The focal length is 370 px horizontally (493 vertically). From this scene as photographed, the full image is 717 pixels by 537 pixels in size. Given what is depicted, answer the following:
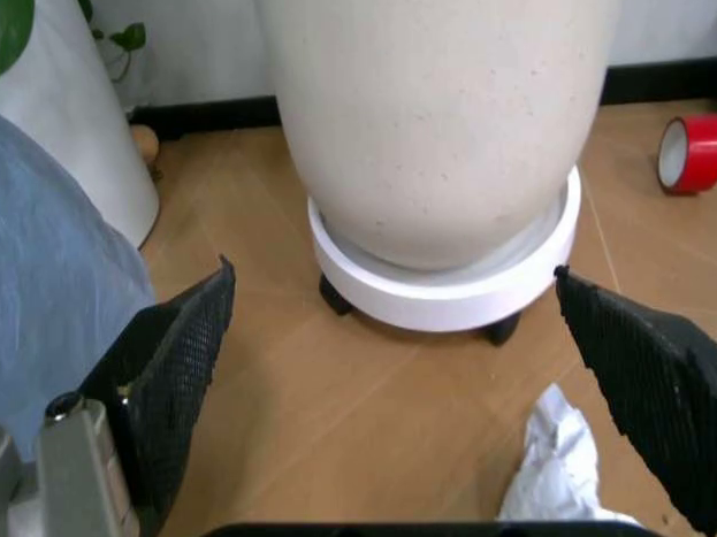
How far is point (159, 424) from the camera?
0.078 metres

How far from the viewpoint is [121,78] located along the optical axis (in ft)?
3.088

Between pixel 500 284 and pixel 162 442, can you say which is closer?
pixel 162 442

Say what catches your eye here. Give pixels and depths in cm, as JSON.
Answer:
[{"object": "red tape roll", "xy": [692, 153], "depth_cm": 57.8}, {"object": "crumpled white tissue", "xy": [558, 459], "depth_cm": 35.6}, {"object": "light brown herringbone wooden floor", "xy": [370, 408], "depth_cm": 49.7}]

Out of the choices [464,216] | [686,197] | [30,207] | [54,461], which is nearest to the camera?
[54,461]

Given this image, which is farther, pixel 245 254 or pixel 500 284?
pixel 245 254

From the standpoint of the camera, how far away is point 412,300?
0.459 meters

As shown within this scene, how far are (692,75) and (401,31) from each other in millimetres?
820

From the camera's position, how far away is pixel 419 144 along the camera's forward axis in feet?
1.121

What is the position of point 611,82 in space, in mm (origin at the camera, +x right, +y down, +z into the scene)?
(545, -301, 799)

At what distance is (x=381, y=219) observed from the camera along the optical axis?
0.410 m

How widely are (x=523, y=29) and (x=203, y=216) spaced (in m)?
0.703

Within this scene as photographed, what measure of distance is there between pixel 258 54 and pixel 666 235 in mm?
876

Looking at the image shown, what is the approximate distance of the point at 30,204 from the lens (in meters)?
0.214

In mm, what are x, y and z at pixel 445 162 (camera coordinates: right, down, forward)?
(82, -74, 348)

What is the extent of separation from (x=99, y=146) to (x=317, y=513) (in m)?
0.614

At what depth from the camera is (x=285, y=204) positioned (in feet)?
2.581

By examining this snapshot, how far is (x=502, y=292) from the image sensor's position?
1.470ft
